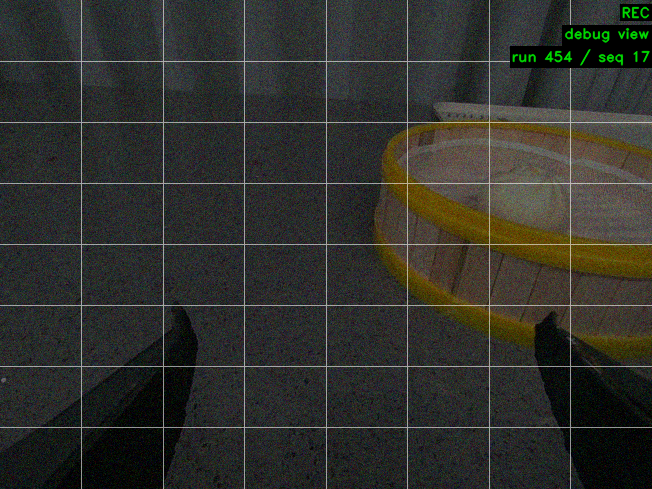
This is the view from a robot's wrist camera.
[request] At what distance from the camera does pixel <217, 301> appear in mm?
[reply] 239
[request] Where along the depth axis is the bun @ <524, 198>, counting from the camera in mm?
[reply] 253
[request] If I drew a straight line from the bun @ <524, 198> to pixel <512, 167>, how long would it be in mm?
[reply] 130
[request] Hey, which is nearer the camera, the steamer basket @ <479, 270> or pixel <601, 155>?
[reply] steamer basket @ <479, 270>
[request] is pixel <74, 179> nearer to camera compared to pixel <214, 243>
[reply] No
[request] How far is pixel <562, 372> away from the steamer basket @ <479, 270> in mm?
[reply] 127
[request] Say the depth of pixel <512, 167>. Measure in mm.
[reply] 367
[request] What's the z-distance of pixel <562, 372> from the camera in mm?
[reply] 88
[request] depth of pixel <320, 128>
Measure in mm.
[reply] 556
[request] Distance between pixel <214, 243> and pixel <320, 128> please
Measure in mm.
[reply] 317
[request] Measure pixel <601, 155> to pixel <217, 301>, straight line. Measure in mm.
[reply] 331
